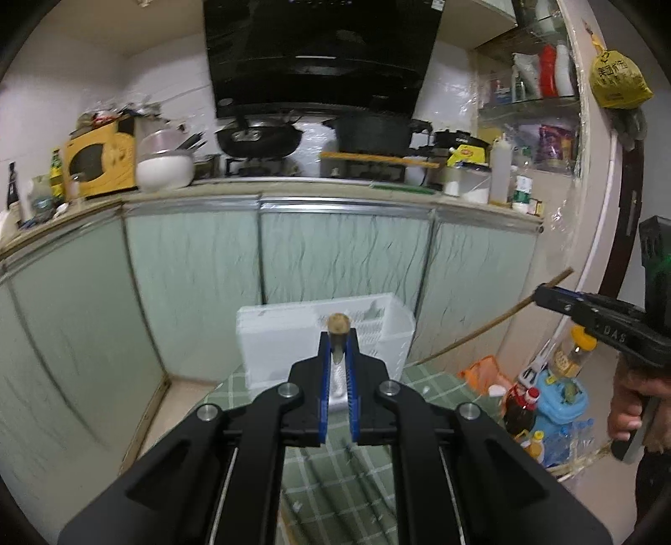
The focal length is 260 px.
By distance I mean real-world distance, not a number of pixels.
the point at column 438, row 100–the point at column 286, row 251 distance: 106cm
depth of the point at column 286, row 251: 65cm
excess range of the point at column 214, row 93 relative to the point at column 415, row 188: 11cm
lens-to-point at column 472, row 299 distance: 74cm
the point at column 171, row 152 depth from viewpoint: 52cm
